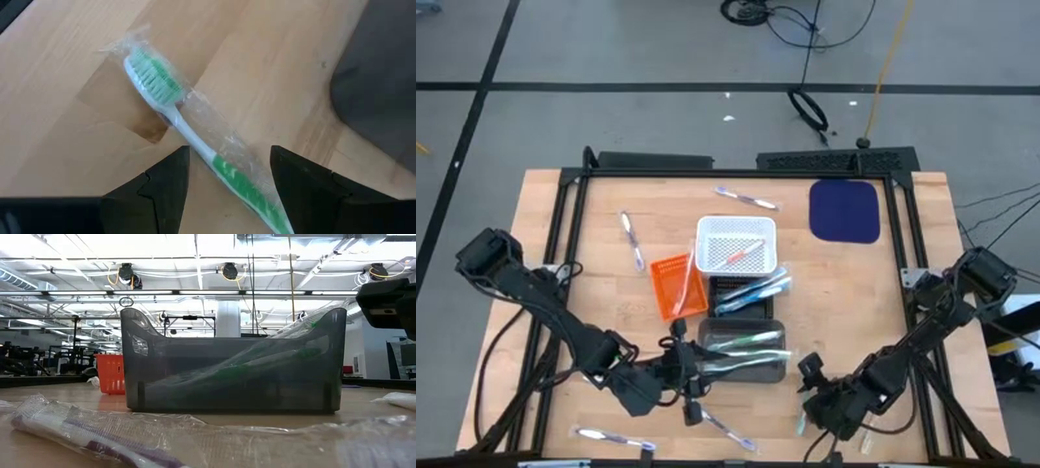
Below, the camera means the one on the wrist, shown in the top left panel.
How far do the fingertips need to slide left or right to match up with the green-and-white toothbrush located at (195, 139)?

Left: 0.7in.

